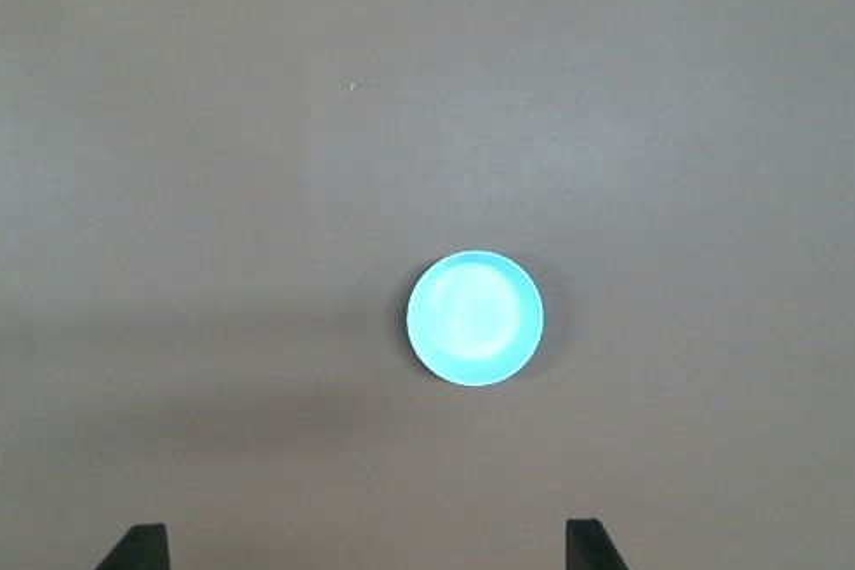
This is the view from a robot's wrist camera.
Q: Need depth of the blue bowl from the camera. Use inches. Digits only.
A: 24.7
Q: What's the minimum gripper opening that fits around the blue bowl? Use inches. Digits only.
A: 4.8
